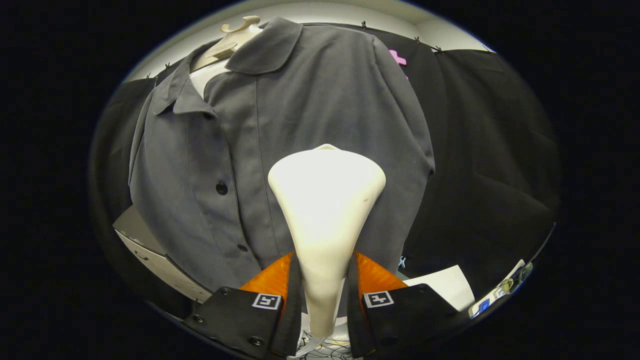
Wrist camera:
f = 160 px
how far is the spot at pixel (439, 214) from the grey button-up shirt at (300, 130) in real life
I need it in centimetres. Just the number.
113.3

How far does the camera sit from the spot at (326, 200)? I need it in centimetres. Just the number.
12.8

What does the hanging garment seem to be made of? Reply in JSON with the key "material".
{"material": "woven fabric"}

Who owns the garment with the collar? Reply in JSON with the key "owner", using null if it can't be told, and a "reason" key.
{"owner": null, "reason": "The photo doesn't show who the garment belongs to."}

Give the depth of the grey button-up shirt at (300, 130) relative to the camera. I need it in centimetres. Just the number.
15.5

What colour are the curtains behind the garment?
Black

what depth is the button placket at (221, 188) at
I need it in centimetres. Just the number.
16.7

